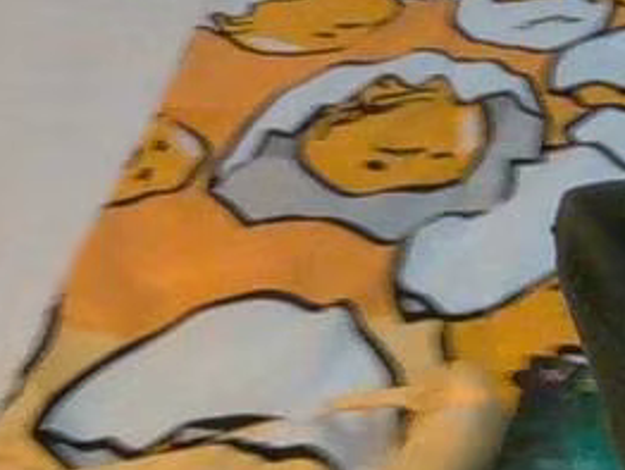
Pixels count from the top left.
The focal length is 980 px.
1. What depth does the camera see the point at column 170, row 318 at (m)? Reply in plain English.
The distance from the camera to the point at column 170, row 318 is 0.435 metres.
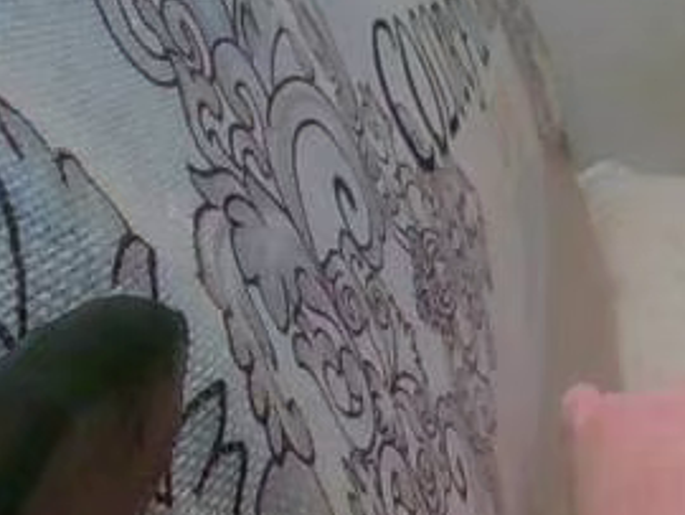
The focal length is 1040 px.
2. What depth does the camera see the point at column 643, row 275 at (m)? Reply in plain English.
The distance from the camera to the point at column 643, row 275 is 0.926 metres.
